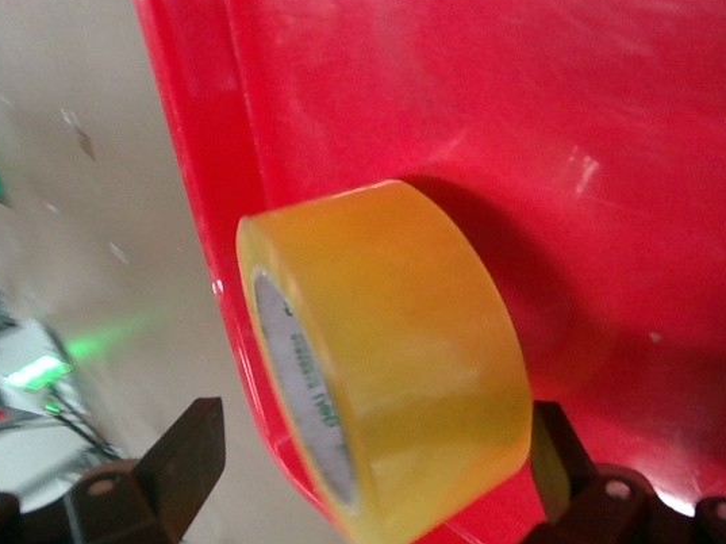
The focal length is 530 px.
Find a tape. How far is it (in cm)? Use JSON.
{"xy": [415, 344], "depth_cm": 13.2}
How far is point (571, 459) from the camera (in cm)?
11.7
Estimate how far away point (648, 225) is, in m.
0.135
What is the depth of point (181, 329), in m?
0.450
